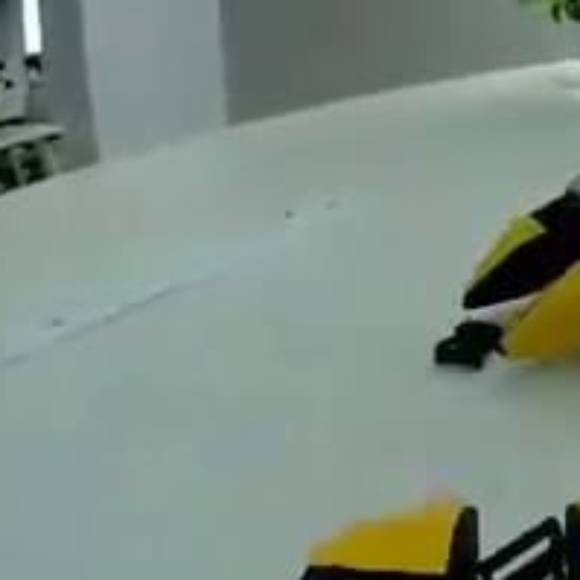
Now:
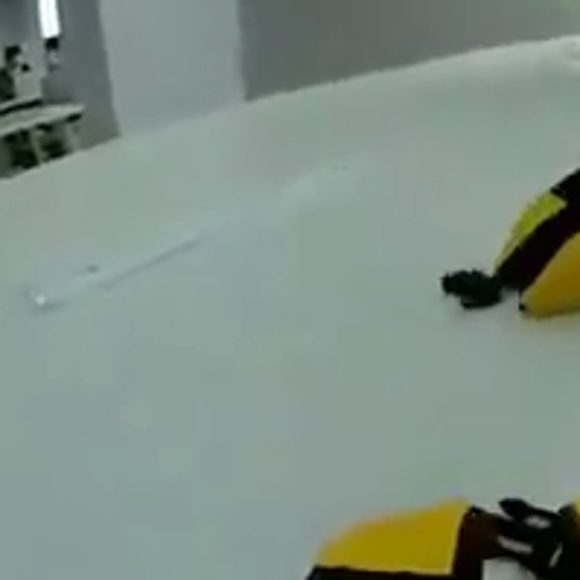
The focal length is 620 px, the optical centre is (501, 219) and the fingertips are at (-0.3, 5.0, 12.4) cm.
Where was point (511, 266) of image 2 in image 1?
[485, 290]
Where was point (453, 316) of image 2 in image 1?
[439, 365]
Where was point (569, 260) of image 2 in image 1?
[555, 303]
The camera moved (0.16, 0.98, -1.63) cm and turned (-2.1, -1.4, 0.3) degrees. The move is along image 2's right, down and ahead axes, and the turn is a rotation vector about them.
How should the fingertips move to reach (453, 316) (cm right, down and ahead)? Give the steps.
Match in image 1: (439, 365)
Lens distortion: too large to triangulate
Depth ~ 25.9 cm
Right of the camera = (x - centre x) * depth / focal length = (453 - 501) * 25.9 / 620 = -2.0 cm
Down from the camera = (y - centre y) * depth / focal length = (316 - 219) * 25.9 / 620 = 4.1 cm
From the fingertips = (right, down, depth) - fingertips = (-2.0, 4.1, 25.9) - (-0.3, 5.0, 12.4) = (-1.7, -0.9, 13.5) cm
If I closed now, would that point be between the fingertips? no
